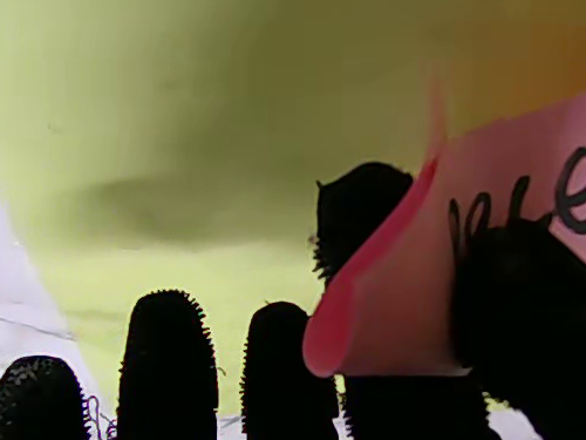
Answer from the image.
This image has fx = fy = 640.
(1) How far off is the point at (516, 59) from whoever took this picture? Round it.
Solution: 13 centimeters
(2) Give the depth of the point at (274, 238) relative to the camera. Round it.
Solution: 17 centimeters
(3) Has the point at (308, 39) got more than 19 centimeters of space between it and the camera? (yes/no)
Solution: No
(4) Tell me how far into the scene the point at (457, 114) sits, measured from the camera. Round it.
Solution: 14 centimeters
